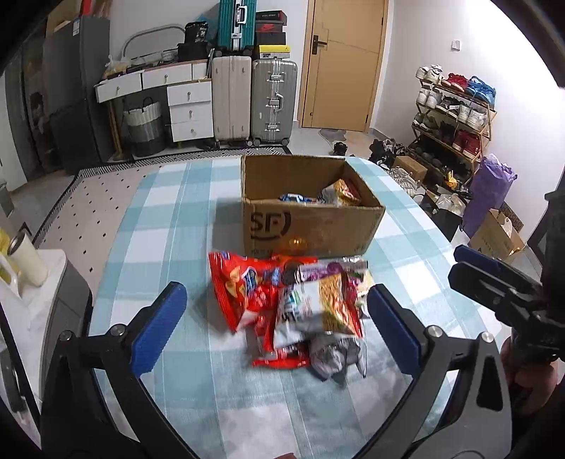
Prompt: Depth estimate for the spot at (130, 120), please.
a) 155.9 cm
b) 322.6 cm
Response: a

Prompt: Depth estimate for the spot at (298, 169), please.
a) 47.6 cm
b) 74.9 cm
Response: a

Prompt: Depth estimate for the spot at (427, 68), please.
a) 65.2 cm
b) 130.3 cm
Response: b

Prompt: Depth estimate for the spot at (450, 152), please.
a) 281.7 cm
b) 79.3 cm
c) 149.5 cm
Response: c

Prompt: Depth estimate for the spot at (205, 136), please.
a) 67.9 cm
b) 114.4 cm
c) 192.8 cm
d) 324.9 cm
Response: c

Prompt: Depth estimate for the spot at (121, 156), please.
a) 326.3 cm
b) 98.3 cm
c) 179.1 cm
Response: c

